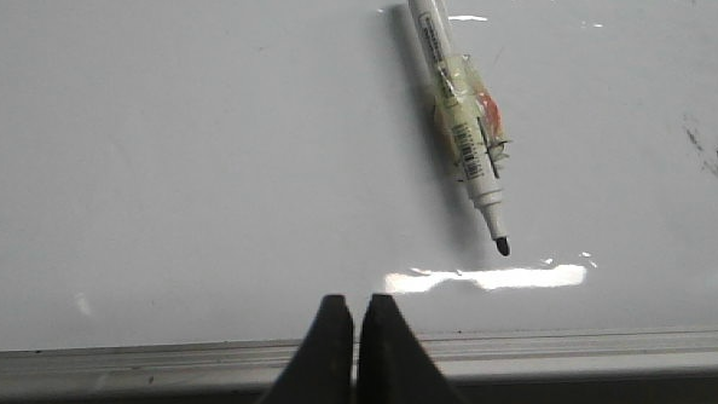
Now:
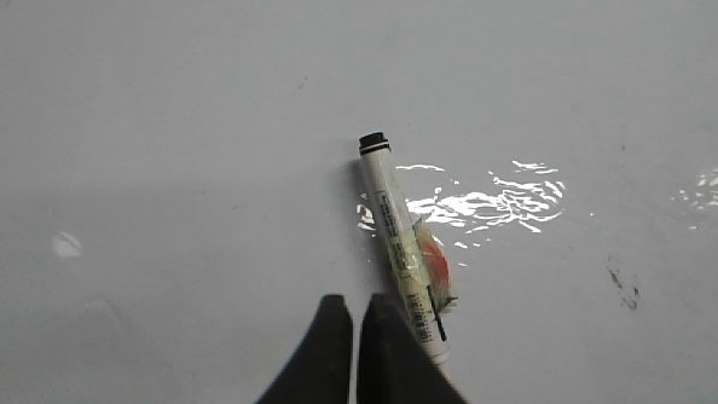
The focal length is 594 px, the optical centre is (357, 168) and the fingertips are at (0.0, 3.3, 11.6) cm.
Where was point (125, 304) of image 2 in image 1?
[132, 144]
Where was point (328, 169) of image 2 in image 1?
[366, 13]
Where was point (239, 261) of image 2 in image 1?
[262, 105]
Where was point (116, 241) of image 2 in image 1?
[126, 76]
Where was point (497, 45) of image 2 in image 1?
out of view
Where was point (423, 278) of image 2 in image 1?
[473, 107]
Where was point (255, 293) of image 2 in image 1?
[279, 139]
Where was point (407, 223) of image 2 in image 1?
[455, 47]
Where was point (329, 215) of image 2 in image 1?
[366, 61]
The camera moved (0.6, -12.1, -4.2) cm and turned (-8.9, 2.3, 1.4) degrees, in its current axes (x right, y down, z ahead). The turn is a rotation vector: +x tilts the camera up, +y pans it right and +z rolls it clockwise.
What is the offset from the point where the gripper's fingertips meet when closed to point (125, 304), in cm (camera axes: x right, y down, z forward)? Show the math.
Match in image 1: (132, 144)
Lens distortion: small
Without the rotation = (132, 144) rotated by (8.9, -2.3, -1.4) degrees = (98, 55)
Parallax in y = 55 - 304 = -249 px
Pixels from centre = 55 - 168 = -113 px
Depth = (focal length * move down - pixels from centre * move ahead) / parallax = (594 * (-12.1) - (-113) * (-4.2)) / (-249) = (-7187.4 - 474.6) / (-249) = -7662 / (-249) = 30.8 cm
Right of the camera = (x - centre x) * depth / focal length = (125 - 357) * 30.8 / 594 = -12.0 cm
Down from the camera = (y - centre y) * depth / focal length = (304 - 168) * 30.8 / 594 = 7.1 cm
From the fingertips = (right, down, depth) - fingertips = (-12.0, 7.1, 30.8) - (0.0, 3.3, 11.6) = (-12.0, 3.8, 19.2) cm
If I closed now, would that point be between the fingertips? no
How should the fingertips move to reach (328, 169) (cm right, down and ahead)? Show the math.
Match in image 1: (366, 13)
Lens distortion: small
Without the rotation = (366, 13) rotated by (8.9, -2.3, -1.4) degrees = (337, -91)
Parallax in y = -91 - 169 = -260 px
Pixels from centre = -91 - 168 = -259 px
Depth = (focal length * move down - pixels from centre * move ahead) / parallax = (594 * (-12.1) - (-259) * (-4.2)) / (-260) = (-7187.4 - 1087.8) / (-260) = -8275.2 / (-260) = 31.8 cm
Right of the camera = (x - centre x) * depth / focal length = (328 - 357) * 31.8 / 594 = -1.6 cm
Down from the camera = (y - centre y) * depth / focal length = (169 - 168) * 31.8 / 594 = 0.1 cm
From the fingertips = (right, down, depth) - fingertips = (-1.6, 0.1, 31.8) - (0.0, 3.3, 11.6) = (-1.6, -3.2, 20.2) cm
If I closed now, would that point be between the fingertips? no
